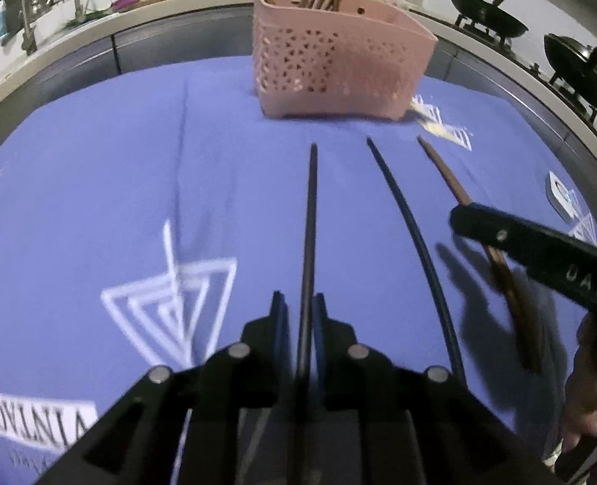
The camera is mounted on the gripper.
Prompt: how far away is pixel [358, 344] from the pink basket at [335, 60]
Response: Around 20.3 cm.

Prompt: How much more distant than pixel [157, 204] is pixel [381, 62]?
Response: Around 2.7 cm.

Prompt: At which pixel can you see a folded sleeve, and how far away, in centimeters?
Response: This image doesn't seem to have a folded sleeve in it.

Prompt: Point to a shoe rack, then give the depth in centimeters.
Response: I don't see a shoe rack.

